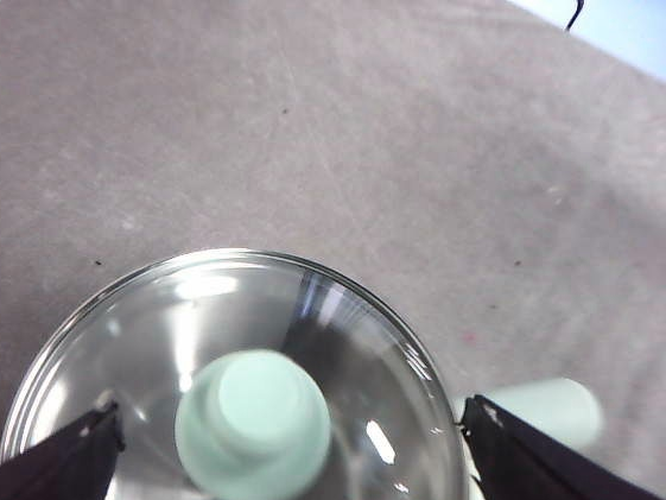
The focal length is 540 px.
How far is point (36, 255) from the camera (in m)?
0.377
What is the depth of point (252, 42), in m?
0.543
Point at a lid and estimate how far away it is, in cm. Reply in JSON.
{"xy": [233, 410], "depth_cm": 15.4}
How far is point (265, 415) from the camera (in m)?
0.155
